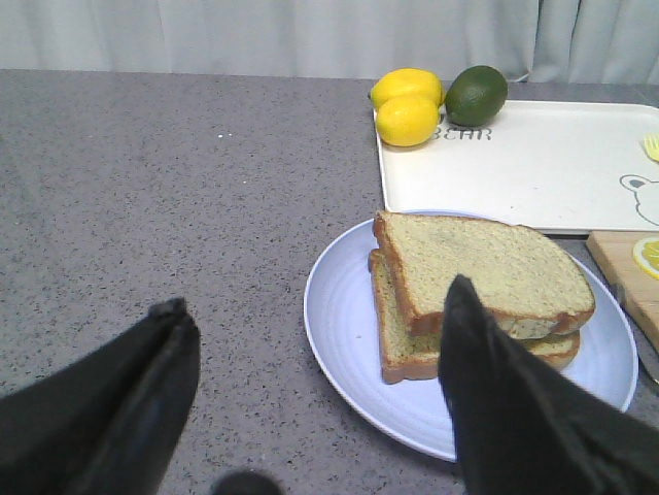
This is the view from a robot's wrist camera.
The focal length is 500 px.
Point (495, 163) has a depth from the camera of 22.2 inches.
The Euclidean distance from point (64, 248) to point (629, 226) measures 20.2 inches.
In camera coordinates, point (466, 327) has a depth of 4.0 inches.
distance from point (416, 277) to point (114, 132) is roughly 17.2 inches
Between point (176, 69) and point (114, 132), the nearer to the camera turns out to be point (114, 132).
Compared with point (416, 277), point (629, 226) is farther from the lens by 6.0 inches.
